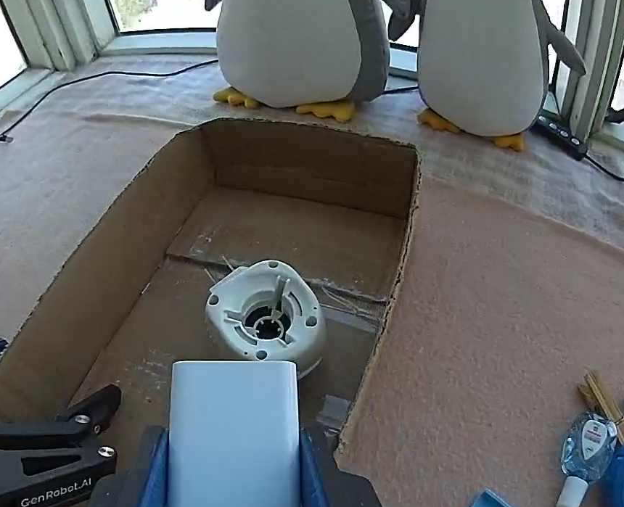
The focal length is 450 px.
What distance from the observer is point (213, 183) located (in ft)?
1.135

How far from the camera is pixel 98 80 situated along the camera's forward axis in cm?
55.5

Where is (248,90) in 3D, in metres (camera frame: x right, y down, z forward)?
(-0.059, -0.168, 0.435)

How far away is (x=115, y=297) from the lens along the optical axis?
0.844ft

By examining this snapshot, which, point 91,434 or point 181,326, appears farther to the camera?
point 181,326

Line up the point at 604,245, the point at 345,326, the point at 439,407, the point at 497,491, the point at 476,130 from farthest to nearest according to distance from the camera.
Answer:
the point at 476,130 > the point at 604,245 > the point at 345,326 > the point at 439,407 > the point at 497,491

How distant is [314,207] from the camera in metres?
0.324

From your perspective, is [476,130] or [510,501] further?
[476,130]

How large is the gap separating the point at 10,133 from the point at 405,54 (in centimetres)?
50.8

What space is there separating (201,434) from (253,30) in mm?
385

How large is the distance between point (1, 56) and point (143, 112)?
343 mm

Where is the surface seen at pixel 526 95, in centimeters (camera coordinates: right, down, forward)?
(19.3, -14.4, 34.8)

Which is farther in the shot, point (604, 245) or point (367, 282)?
point (604, 245)

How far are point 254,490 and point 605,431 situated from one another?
0.649 feet

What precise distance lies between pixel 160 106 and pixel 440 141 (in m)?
0.302

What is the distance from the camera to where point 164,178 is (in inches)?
11.46

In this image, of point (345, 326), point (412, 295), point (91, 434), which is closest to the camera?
point (91, 434)

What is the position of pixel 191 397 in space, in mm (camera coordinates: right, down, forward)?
(-30, 37, 107)

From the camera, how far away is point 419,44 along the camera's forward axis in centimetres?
37.3

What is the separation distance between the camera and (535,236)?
30.8cm

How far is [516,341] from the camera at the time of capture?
24.9 centimetres

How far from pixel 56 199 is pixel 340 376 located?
1.011ft

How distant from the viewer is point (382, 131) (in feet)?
1.329
